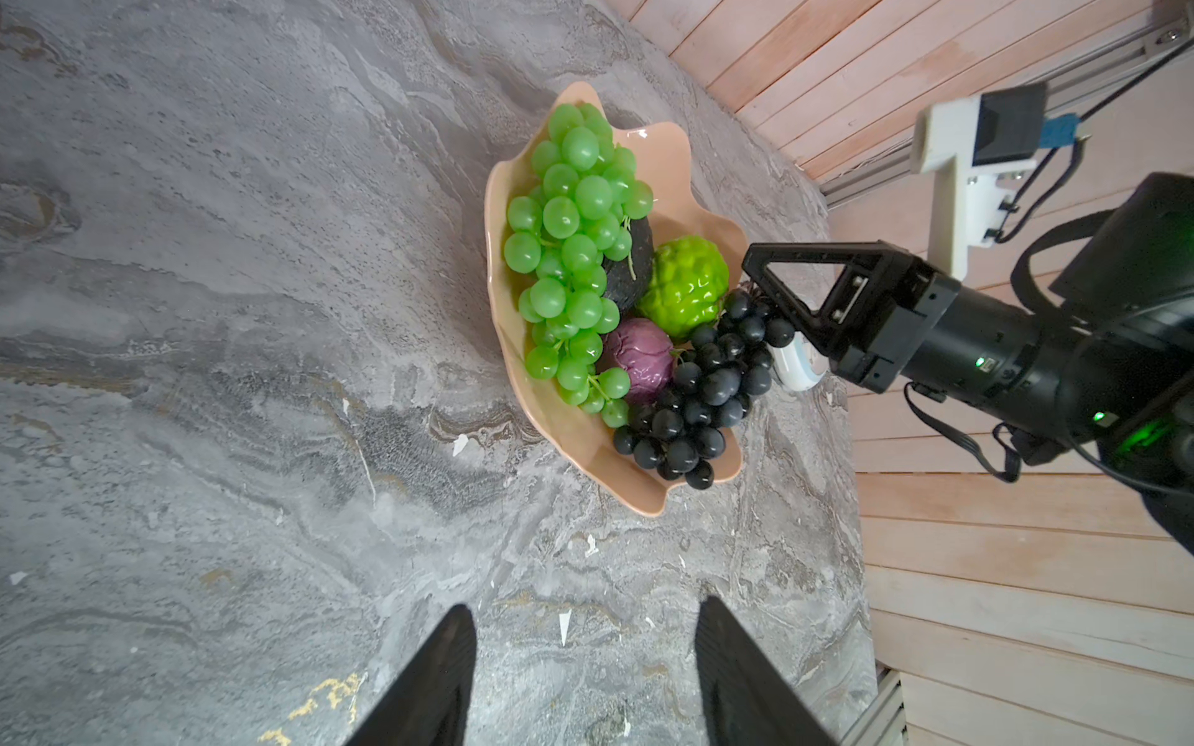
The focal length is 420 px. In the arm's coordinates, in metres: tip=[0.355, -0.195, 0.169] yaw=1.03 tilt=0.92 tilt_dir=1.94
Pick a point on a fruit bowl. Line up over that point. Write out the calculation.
Fruit bowl: pixel (495, 213)
Going straight down, the gripper lands at: (386, 548)
Error right in the picture ≈ 0.017 m
Error up in the picture ≈ 0.148 m
Picture right, in the arm's axes = (cos(yaw), sin(yaw)) = (cos(1.03), sin(1.03)) = (0.515, 0.857)
Picture up, in the arm's axes = (-sin(yaw), cos(yaw)) = (-0.857, 0.515)
Move = error right × picture right + error up × picture up = 0.017 × (0.515, 0.857) + 0.148 × (-0.857, 0.515) = (-0.118, 0.091) m
New position = tip + move = (0.355, -0.195) + (-0.118, 0.091) = (0.237, -0.104) m
Length of the move = √((-0.118)² + 0.091²) = 0.149 m
Lined up before the move (within 0.02 m)? 0.149 ≥ 0.02, so no
